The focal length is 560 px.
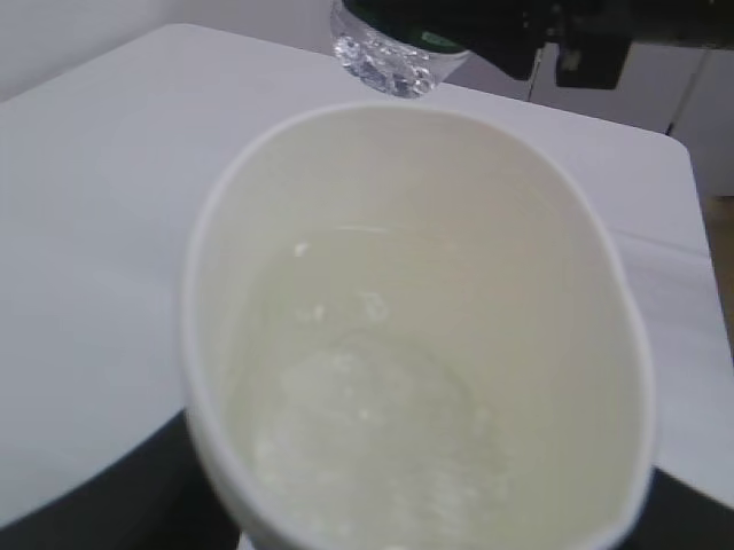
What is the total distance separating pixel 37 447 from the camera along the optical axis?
25.7 cm

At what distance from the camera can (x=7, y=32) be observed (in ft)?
1.589

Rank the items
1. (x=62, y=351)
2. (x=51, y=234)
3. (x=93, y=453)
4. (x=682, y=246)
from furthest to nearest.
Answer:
(x=682, y=246) > (x=51, y=234) > (x=62, y=351) > (x=93, y=453)

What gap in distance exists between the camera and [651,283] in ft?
1.289

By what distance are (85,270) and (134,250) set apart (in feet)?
0.103

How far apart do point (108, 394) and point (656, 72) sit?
5.611 feet

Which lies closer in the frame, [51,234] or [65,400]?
[65,400]

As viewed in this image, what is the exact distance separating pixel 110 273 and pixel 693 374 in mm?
352

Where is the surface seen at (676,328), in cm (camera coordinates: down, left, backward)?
(4.5, -19.6, -36.1)

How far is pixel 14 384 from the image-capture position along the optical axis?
280 millimetres

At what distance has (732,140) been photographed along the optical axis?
172.6 centimetres

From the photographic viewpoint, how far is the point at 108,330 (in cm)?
31.2

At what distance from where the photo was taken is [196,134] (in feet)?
1.586

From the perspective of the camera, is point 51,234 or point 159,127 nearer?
point 51,234

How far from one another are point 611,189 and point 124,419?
41.5cm

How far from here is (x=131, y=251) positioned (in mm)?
362

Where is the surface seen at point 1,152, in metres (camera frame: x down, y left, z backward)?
(-0.078, 0.276, -0.430)
